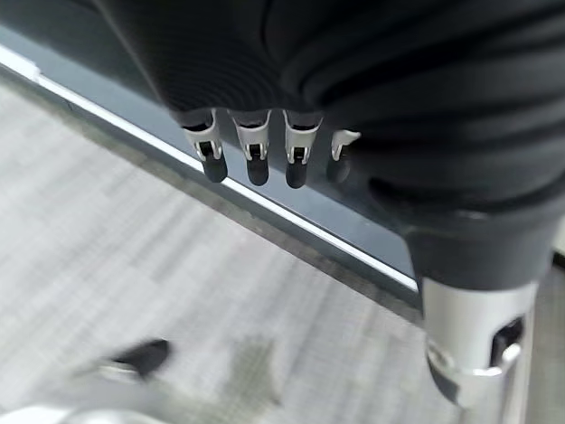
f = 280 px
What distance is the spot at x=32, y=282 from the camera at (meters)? The spot at x=32, y=282 sits about 0.612 m away.
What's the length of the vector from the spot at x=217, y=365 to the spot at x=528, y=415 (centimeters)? 76.5 cm or so.
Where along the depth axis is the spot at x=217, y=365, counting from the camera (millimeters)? Depth: 576 mm.
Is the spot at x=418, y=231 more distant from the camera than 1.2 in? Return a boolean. true
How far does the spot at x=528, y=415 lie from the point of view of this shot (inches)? Around 25.4 in.
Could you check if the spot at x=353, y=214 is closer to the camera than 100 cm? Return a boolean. true
